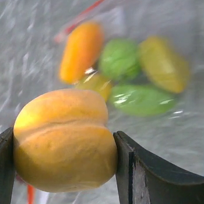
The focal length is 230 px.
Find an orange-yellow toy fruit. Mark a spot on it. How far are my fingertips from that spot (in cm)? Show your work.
Where the fingertips would meet: at (71, 132), depth ~ 14.9 cm
Orange-yellow toy fruit: at (63, 140), depth ~ 11.6 cm
Forward = object depth - fingertip depth = 11.6 - 14.9 = -3.3 cm
Right of the fingertips ~ -0.4 cm
Down from the fingertips ~ 0.0 cm
Total distance = sqrt(forward**2 + right**2 + down**2) = sqrt((-3.3)**2 + (-0.4)**2 + 0.0**2) = 3.3 cm
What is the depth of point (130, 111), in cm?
35.0
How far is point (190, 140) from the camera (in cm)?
34.3
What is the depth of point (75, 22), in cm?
47.3
